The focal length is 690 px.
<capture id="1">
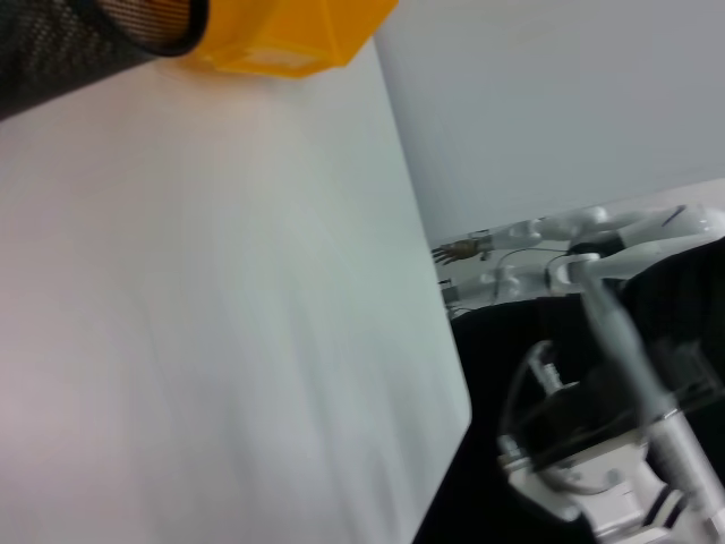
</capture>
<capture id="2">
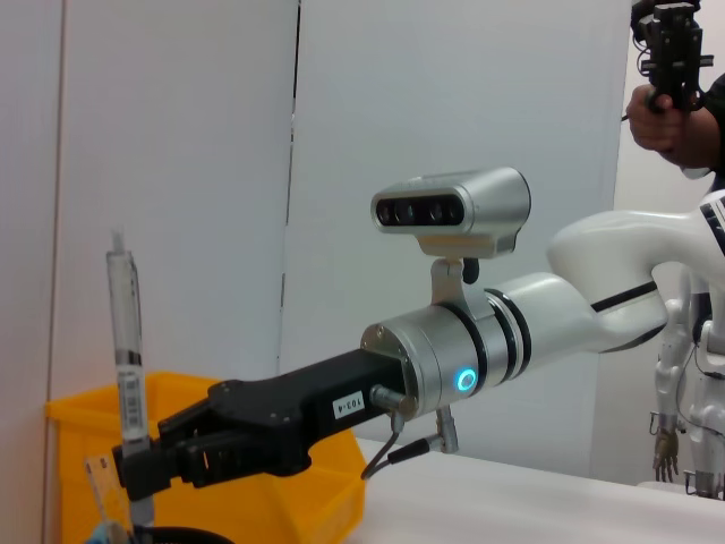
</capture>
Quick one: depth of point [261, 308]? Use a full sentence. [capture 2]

The camera is separated from point [261, 308] by 87.9 cm.

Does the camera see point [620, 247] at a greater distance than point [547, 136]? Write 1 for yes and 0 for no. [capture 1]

1

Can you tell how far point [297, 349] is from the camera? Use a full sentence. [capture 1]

Relative to the camera, point [297, 349] sits at a depth of 46.9 cm.

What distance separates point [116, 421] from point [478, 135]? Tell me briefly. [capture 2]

Straight-line distance, point [116, 421] to point [478, 135]: 55.4 cm.

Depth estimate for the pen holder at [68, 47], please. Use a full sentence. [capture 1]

The distance between the lens and the pen holder at [68, 47] is 21.7 cm.

